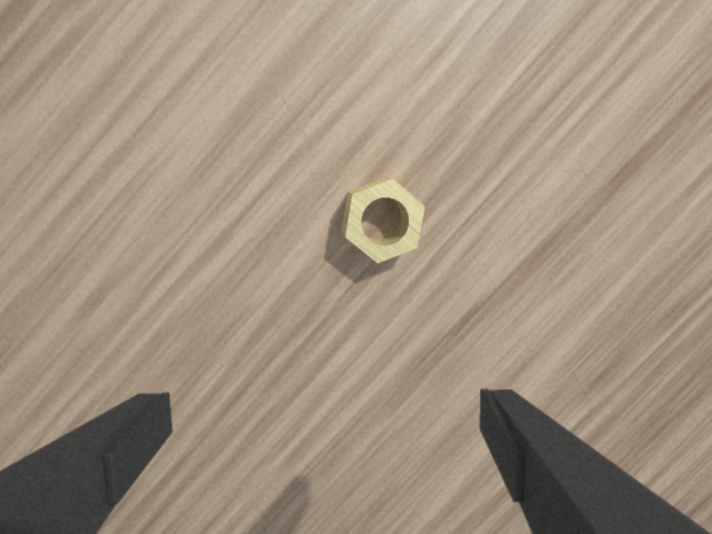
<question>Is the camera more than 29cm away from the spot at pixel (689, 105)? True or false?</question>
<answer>False.</answer>
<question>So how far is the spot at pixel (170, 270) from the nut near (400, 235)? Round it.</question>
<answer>Approx. 8cm.</answer>
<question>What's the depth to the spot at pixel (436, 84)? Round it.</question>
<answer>Approx. 19cm.</answer>
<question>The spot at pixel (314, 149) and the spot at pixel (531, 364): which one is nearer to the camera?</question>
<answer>The spot at pixel (314, 149).</answer>
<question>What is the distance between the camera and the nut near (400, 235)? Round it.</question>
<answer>Approx. 19cm.</answer>
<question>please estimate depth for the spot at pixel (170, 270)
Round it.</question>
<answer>Approx. 19cm.</answer>
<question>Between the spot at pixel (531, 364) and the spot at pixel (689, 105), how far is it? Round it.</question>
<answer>Approx. 12cm.</answer>
